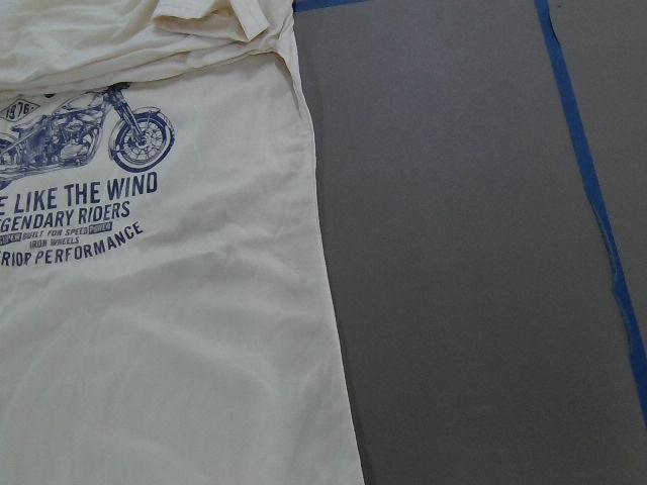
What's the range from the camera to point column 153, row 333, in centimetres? 30.9 cm
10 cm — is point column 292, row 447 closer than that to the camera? No
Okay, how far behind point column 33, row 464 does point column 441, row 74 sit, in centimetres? 5.4 cm
